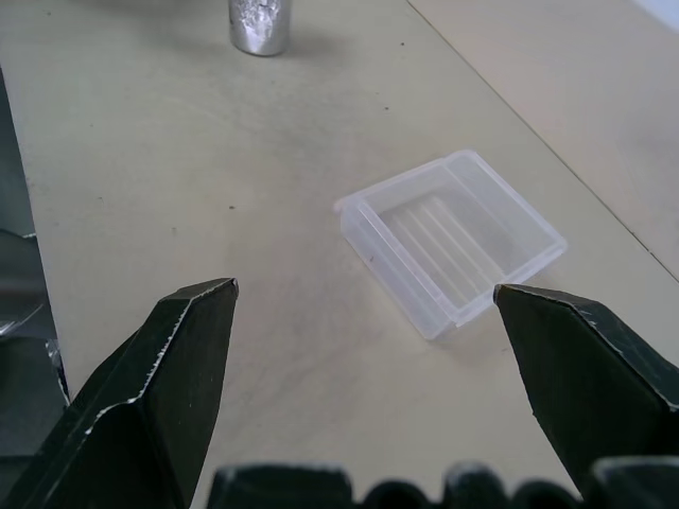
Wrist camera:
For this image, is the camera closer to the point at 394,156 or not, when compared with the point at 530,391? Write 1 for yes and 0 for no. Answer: 0
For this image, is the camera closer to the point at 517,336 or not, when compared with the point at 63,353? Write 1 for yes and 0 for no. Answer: 1
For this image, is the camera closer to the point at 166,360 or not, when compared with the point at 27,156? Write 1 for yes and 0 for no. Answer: 1
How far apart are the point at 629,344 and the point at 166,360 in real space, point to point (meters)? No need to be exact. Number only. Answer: 0.07
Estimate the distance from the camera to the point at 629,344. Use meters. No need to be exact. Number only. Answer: 0.07
